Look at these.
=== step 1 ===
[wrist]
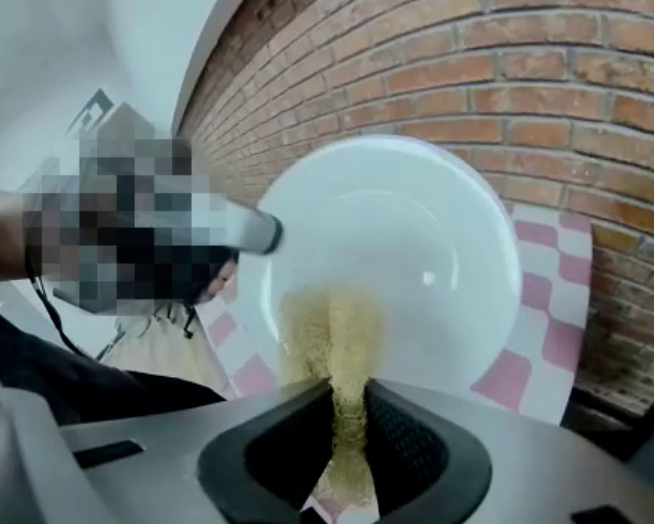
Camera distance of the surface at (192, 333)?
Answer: 70.1in
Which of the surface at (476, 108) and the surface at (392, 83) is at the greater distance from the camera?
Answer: the surface at (392, 83)
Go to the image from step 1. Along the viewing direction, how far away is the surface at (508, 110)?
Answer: 11.3in
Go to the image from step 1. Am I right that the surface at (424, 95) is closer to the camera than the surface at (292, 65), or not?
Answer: yes
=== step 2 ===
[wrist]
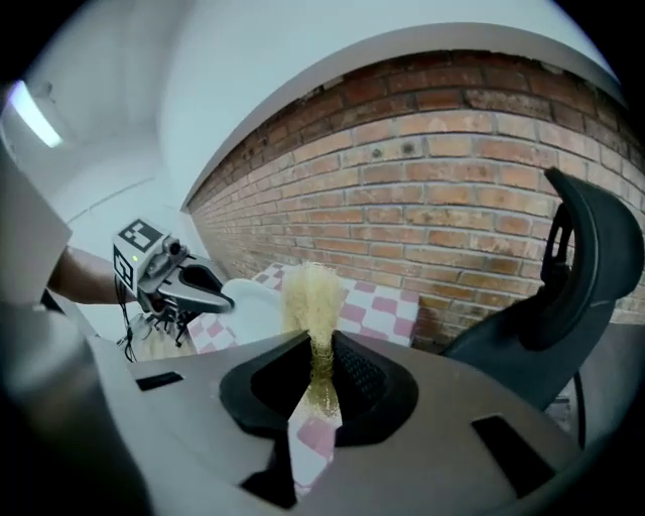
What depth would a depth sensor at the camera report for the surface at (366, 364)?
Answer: 2.5in
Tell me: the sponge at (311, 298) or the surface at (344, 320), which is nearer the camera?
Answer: the sponge at (311, 298)
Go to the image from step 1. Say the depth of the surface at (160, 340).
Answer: 75.5in
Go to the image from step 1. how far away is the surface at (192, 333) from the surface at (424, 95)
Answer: 85.9in
